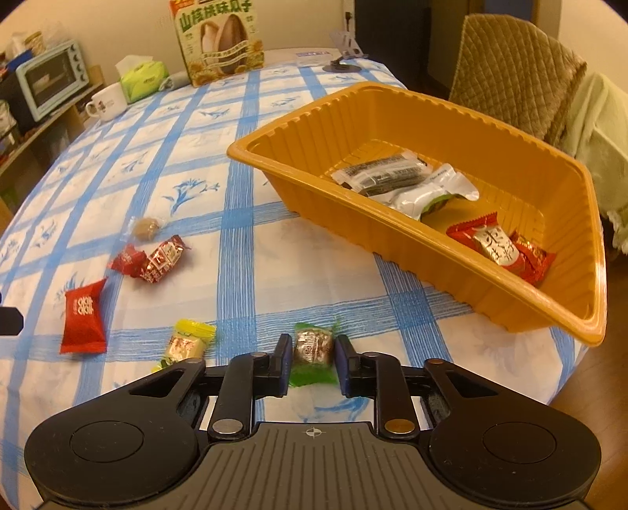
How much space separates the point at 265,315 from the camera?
0.19m

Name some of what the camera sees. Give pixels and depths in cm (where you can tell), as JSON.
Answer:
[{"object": "orange tray", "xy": [392, 243], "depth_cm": 18.2}, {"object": "toaster oven", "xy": [51, 80]}, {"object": "sunflower seed box", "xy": [220, 42], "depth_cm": 50.1}, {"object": "green-wrapped candy", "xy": [313, 348], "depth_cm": 13.2}]

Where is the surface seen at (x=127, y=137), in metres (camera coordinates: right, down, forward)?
(-0.345, -0.249, 0.426)

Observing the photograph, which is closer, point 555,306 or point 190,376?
point 190,376

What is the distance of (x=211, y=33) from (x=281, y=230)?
59.5 centimetres

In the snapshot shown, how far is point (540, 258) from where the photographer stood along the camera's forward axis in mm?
180

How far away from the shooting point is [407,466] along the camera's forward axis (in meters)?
0.04

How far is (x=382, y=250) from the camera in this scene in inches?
7.90

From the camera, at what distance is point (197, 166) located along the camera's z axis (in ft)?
1.03

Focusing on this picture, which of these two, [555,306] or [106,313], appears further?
[106,313]

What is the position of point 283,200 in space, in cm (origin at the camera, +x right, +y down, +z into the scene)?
(-2.4, -5.9, 23.9)

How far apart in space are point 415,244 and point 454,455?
13.3 centimetres

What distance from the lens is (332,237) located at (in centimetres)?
22.8

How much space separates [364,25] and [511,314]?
1087mm

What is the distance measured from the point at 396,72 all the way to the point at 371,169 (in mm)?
969

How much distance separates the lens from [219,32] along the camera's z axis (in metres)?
0.48

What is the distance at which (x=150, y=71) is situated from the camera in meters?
0.58

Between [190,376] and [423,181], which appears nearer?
[190,376]
